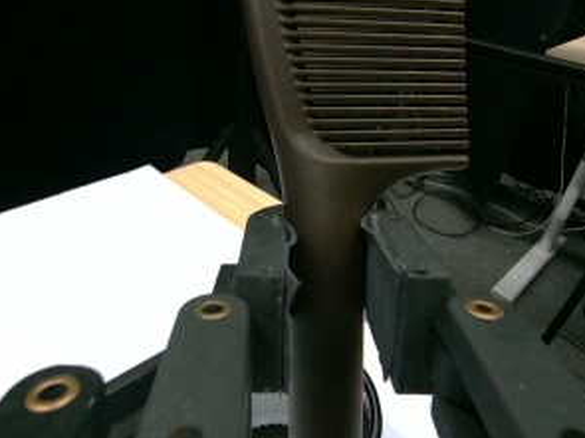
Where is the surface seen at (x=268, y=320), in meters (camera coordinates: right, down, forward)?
(-0.004, 0.017, 0.071)

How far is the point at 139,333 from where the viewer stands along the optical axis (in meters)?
0.35

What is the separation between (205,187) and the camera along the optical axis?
0.58 meters

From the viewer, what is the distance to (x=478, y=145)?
64.13 inches

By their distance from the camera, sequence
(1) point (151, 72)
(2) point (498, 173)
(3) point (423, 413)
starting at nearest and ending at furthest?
(3) point (423, 413) < (1) point (151, 72) < (2) point (498, 173)

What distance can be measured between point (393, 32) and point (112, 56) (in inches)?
39.76

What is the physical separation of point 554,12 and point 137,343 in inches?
53.79

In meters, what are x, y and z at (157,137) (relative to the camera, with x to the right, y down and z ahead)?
(-0.355, -0.214, 1.131)

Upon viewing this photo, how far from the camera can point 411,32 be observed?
0.08 metres

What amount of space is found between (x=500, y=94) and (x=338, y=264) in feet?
5.32

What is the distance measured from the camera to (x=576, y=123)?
1539 mm

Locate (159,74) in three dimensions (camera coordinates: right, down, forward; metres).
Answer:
(-0.325, -0.355, 1.050)

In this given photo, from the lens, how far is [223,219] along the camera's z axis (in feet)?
1.61

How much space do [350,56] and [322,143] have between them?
1.7 cm

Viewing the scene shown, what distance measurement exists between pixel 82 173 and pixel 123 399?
1.06 metres

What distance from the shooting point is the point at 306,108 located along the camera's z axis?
0.08 metres

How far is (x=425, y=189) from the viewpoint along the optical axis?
76.77 inches

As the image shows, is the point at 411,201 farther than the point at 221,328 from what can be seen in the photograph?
Yes

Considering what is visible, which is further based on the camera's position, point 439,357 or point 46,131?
point 46,131

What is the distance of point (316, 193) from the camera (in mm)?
84

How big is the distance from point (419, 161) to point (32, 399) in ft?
0.24

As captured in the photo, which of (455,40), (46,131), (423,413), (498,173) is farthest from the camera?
(498,173)

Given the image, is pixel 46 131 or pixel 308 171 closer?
pixel 308 171
